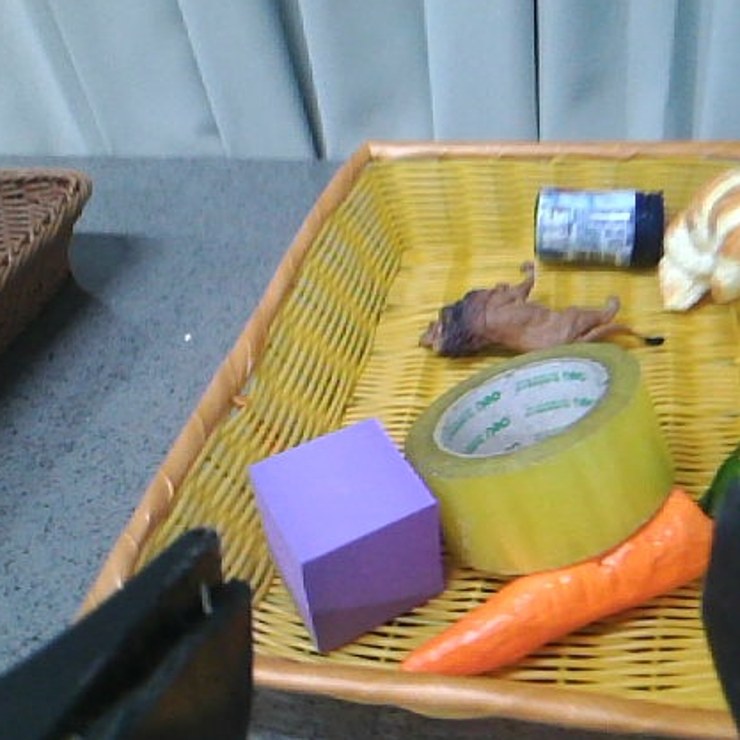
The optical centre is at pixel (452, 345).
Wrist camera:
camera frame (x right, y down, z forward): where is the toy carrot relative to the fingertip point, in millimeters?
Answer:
(44, 64, 223)
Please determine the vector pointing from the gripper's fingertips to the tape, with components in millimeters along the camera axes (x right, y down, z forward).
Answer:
(32, 10, 218)
